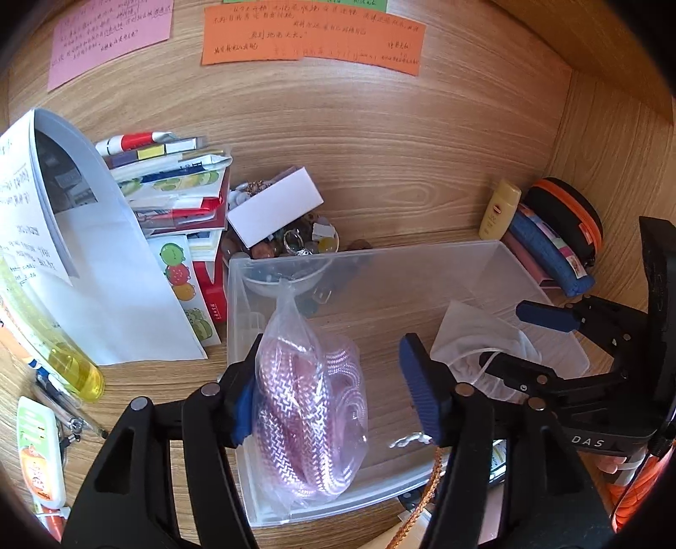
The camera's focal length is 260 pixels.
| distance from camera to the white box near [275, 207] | 7.5 in |
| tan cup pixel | not found |
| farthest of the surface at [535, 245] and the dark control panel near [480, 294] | not visible |
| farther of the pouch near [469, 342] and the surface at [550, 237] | the surface at [550, 237] |
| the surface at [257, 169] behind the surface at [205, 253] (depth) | 2.9 in |
